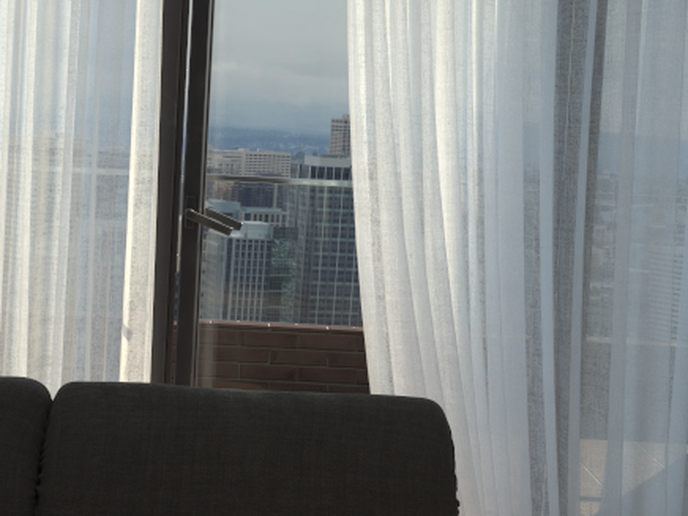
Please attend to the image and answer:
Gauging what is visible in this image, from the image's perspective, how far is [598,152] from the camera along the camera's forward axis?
12.8 ft

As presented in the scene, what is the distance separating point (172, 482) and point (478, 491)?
1640 mm

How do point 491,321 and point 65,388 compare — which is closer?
point 65,388

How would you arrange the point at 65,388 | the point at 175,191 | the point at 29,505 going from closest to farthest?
the point at 29,505
the point at 65,388
the point at 175,191

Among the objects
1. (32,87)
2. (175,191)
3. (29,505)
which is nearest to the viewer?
(29,505)

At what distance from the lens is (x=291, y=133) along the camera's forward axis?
4.15 m

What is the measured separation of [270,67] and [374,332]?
98 cm

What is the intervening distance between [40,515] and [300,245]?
2.15 m

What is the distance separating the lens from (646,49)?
3849mm

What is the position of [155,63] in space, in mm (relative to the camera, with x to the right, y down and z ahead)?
(-497, -512, 3650)

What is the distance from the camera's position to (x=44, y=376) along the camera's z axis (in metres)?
3.87

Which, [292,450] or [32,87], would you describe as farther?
[32,87]

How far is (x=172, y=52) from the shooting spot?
3883 millimetres

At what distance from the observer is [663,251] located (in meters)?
3.80

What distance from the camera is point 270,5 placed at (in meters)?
4.11

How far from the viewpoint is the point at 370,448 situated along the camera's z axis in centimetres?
221

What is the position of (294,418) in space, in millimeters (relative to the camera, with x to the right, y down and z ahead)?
(-80, 254, 2242)

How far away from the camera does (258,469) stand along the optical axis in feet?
7.12

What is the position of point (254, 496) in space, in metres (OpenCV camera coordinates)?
(-0.14, 0.36, 2.14)

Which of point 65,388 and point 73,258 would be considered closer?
point 65,388

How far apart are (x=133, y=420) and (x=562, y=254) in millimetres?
1886

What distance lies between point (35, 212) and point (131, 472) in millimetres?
1669

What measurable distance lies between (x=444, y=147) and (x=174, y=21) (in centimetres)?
84
